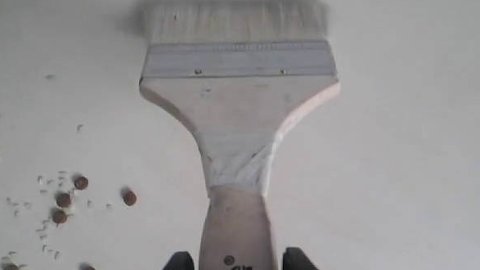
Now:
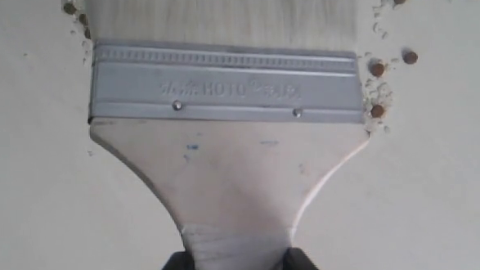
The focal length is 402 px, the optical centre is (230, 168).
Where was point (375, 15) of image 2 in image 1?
[41, 237]
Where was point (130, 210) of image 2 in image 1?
out of view
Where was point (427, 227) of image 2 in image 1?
out of view
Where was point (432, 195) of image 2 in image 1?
out of view
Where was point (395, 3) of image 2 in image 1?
[57, 222]
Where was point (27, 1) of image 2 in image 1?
out of view
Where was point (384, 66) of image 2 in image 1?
out of view
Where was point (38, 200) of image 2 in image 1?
out of view
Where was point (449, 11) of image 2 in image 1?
[113, 219]
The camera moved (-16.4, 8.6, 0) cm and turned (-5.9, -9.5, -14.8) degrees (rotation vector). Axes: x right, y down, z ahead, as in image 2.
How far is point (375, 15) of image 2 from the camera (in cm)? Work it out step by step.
Same point in image 1: (41, 237)
Lens distortion: small
With the camera's turn undone = (41, 237) rotated by (5.9, 9.5, 14.8) degrees = (112, 154)
Disparity in x = 112 - 375 = -263 px
Pixels from centre = 112 - 230 = -118 px
Depth = (focal length · move right - pixels from centre · move ahead) / disparity = (402 · (-16.4) - (-118) · 0) / (-263) = (-6592.8 - 0) / (-263) = -6592.8 / (-263) = 25.1 cm
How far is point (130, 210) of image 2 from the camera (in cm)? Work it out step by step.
Same point in image 1: out of view, so can't triangulate
Depth by eye ≈ 30.0 cm
